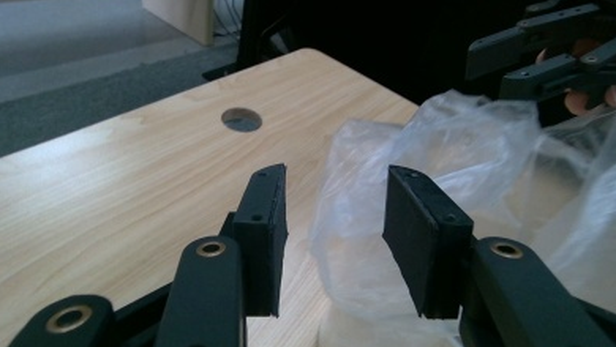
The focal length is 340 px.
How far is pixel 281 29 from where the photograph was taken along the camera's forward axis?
1.616 meters

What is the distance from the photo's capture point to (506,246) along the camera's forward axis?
7.0cm

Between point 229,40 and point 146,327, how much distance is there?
2144 mm

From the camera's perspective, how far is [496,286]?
58mm

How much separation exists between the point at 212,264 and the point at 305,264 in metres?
0.237

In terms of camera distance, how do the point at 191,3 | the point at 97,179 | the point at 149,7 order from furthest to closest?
the point at 149,7
the point at 191,3
the point at 97,179

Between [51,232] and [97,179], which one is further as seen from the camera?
[97,179]

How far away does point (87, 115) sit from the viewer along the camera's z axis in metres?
1.302

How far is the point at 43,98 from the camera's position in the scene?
131.9 centimetres

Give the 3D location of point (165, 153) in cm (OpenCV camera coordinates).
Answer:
(-14.6, -2.0, 34.9)

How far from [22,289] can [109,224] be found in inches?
2.70

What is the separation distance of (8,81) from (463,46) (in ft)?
5.533

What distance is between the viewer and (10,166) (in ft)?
0.976

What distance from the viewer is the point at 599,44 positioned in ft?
0.779

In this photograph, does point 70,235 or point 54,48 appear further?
point 54,48

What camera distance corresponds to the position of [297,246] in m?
0.304

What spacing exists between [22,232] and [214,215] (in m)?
0.142

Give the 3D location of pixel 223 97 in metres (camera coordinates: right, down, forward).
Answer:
(-0.109, -0.099, 0.441)

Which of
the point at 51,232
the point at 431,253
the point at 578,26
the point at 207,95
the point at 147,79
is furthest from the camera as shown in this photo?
the point at 147,79

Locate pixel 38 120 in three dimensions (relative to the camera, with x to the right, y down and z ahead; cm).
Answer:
(-97.7, -19.2, 122.9)

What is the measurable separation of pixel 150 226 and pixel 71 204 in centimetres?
6.9

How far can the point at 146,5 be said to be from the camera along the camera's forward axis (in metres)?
2.029

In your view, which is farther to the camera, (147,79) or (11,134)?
(147,79)
